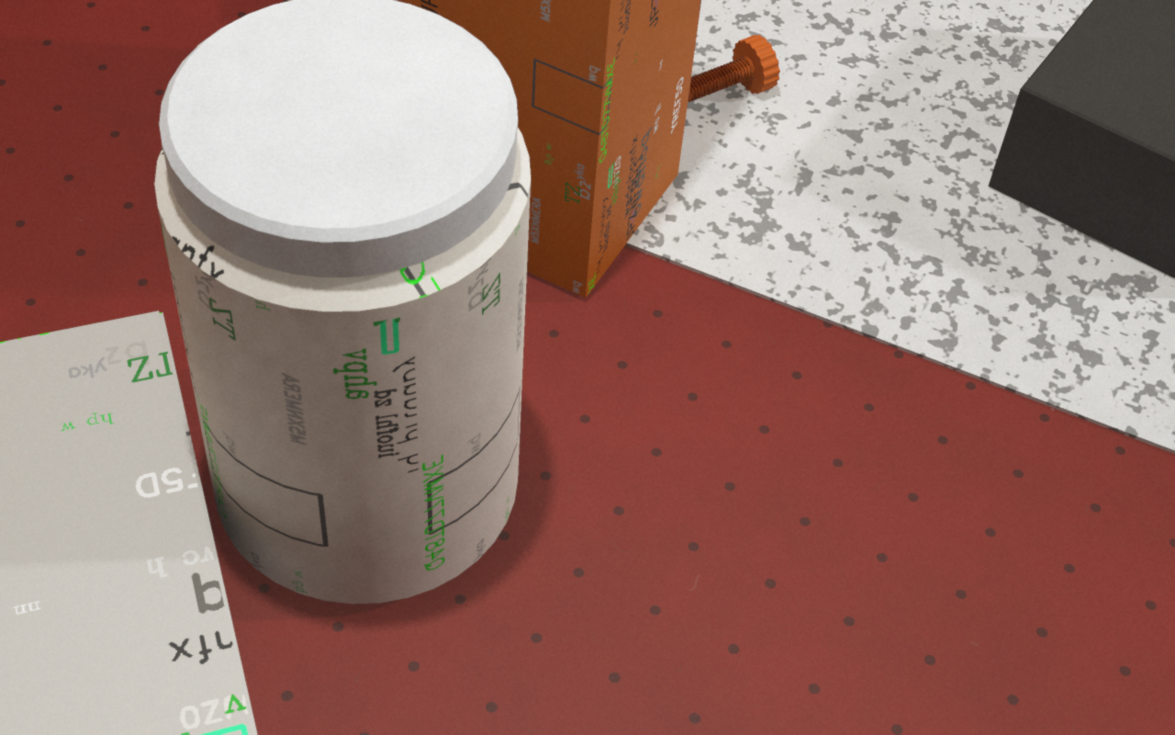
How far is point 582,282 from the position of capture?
0.54 meters

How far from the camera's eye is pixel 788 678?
463mm

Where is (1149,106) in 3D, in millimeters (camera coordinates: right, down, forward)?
(175, -81, 543)

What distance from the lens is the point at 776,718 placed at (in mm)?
455

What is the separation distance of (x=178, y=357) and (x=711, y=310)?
0.534 feet

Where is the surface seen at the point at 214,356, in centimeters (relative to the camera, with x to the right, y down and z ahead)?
(-8.5, -0.3, 39.9)

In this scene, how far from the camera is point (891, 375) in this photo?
0.53 meters

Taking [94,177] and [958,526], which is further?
[94,177]

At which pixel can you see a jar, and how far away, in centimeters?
(351, 289), 37.0 centimeters

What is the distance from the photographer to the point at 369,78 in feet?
1.27

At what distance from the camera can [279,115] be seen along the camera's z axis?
0.38 metres

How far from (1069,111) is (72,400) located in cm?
30.9

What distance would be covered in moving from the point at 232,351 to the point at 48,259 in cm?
17.5

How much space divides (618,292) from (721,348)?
0.04 m

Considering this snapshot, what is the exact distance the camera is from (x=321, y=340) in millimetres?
377

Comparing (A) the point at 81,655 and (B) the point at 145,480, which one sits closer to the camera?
(A) the point at 81,655

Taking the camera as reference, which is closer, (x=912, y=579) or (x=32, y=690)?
(x=32, y=690)

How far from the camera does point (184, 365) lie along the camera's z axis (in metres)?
0.52
